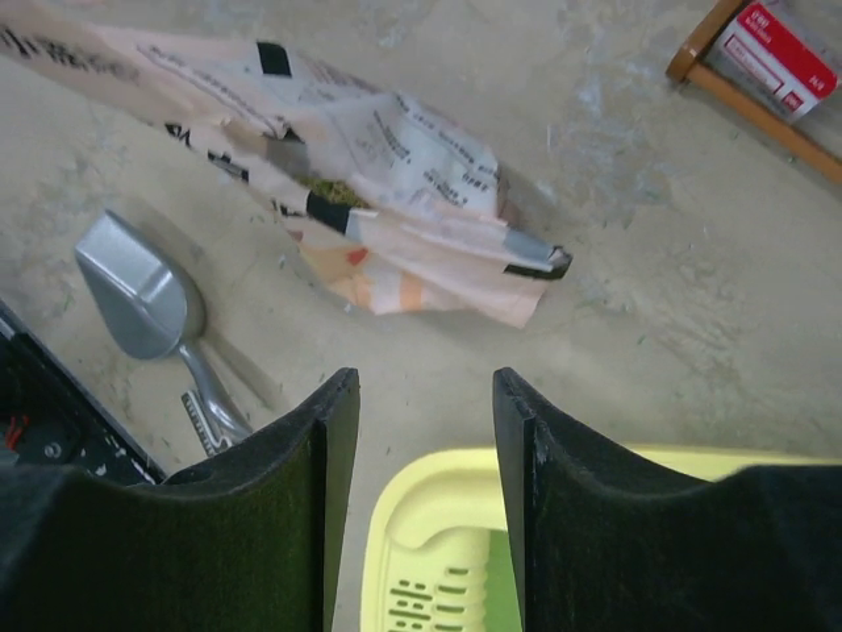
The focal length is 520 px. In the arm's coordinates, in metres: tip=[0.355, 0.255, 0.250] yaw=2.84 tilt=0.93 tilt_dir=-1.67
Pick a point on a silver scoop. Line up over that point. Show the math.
Silver scoop: pixel (150, 303)
Where the gripper would land: (514, 346)
Gap right in the picture ≈ -0.317 m
Gap up in the picture ≈ 0.036 m
Picture right, in the arm's axes = (cos(yaw), sin(yaw)) = (cos(2.84), sin(2.84)) = (-0.955, 0.297)
Picture up, in the arm's axes = (-sin(yaw), cos(yaw)) = (-0.297, -0.955)
Move = gap right × picture right + gap up × picture up = -0.317 × (-0.955, 0.297) + 0.036 × (-0.297, -0.955) = (0.292, -0.129) m
New position = tip + move = (0.355, 0.255) + (0.292, -0.129) = (0.647, 0.126) m
Length of the move = √(0.292² + (-0.129)²) = 0.319 m
Lined up to begin with (within 0.02 m)? 0.319 ≥ 0.02, so no
